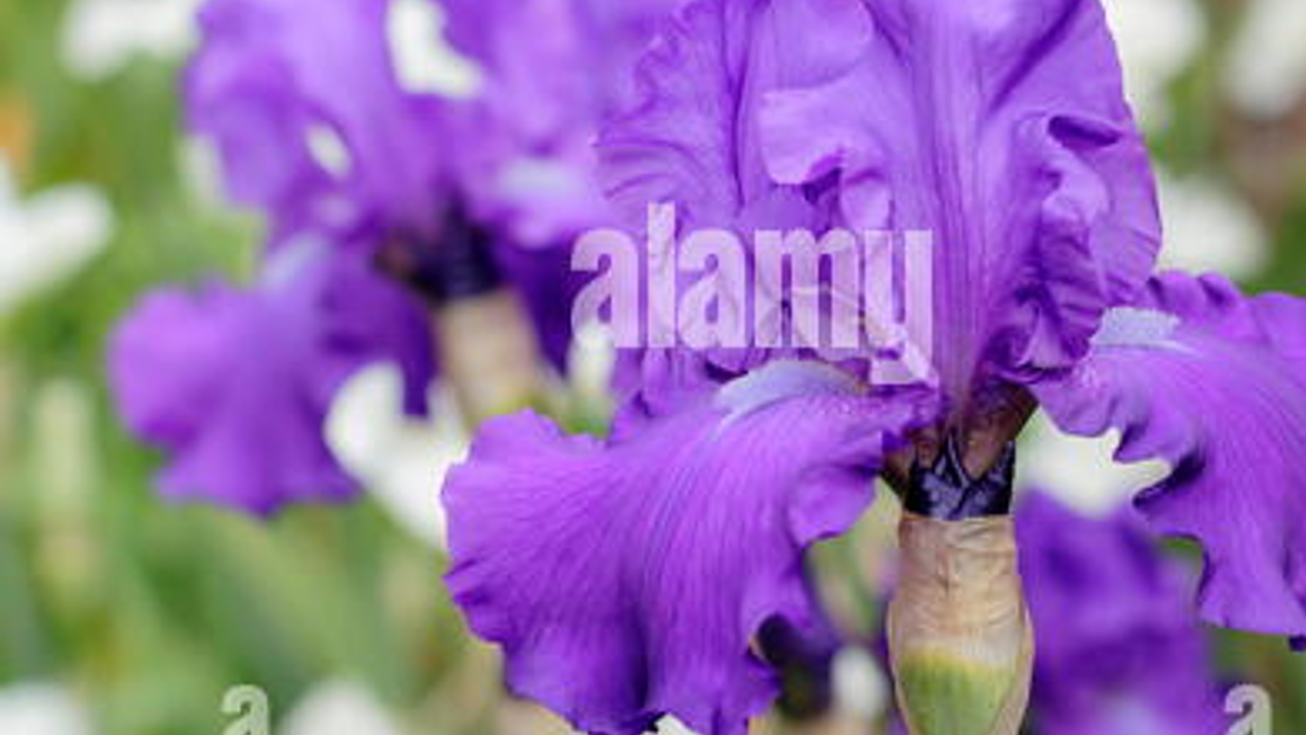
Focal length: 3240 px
I'd like to know the width of the iris petal at (659, 546). Answer: roughly 0.060 m
How far does the bud sheath at (960, 653) sit from the iris petal at (659, 546)? Answer: roughly 0.046 m
